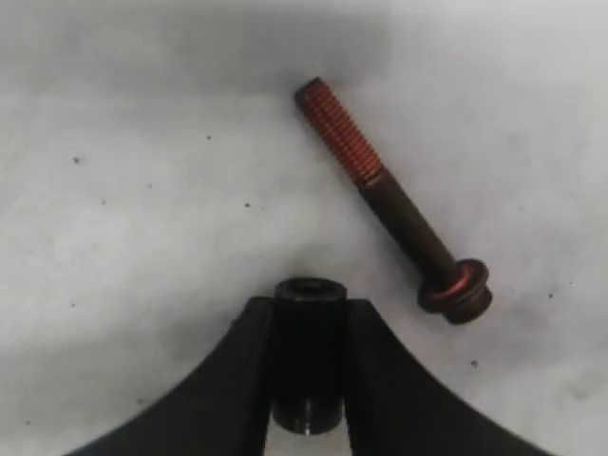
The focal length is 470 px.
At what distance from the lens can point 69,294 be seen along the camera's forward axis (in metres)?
0.11

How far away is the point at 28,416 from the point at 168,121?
79 millimetres

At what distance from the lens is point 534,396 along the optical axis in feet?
0.49

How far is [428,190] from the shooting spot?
5.21 inches

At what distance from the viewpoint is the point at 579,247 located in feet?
0.48

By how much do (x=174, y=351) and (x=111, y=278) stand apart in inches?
0.97

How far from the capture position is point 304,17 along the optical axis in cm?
11.8

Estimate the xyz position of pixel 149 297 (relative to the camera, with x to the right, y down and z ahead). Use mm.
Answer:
(-39, 23, 117)

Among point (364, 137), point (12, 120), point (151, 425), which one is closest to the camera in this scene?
point (151, 425)

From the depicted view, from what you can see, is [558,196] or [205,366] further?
[558,196]

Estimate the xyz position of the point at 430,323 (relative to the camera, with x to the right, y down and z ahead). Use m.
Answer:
(0.037, 0.034, 0.137)

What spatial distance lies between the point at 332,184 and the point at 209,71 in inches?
1.66

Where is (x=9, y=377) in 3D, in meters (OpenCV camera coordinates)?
(-0.070, 0.040, 0.112)

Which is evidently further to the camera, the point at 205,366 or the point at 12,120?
the point at 12,120

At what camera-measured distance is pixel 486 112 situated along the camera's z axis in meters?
0.13

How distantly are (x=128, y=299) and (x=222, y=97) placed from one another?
0.06 m

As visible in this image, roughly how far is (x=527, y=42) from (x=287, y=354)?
0.355 ft

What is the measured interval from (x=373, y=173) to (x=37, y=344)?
0.297ft

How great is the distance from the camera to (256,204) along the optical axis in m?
0.12

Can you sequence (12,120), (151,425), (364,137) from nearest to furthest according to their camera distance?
(151,425)
(12,120)
(364,137)

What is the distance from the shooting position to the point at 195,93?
0.11 metres

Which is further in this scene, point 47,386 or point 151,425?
point 47,386

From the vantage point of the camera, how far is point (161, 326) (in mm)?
119
